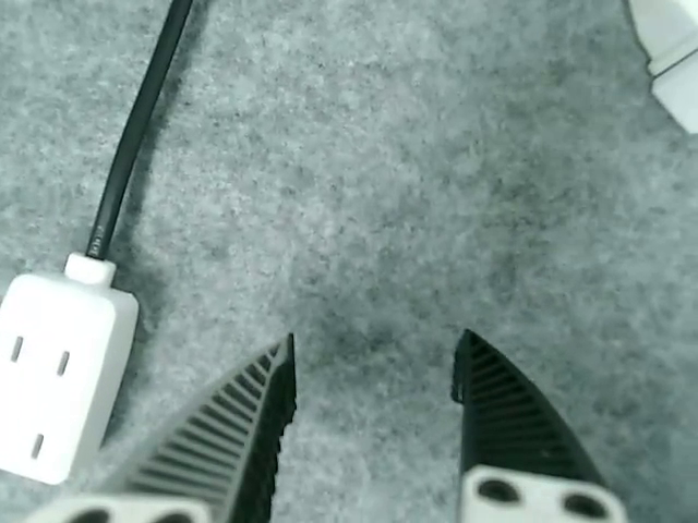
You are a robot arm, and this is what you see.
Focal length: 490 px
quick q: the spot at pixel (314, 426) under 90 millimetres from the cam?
Nope.
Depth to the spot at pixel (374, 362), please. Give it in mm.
135 millimetres.
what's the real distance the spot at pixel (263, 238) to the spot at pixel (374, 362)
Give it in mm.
46 millimetres.
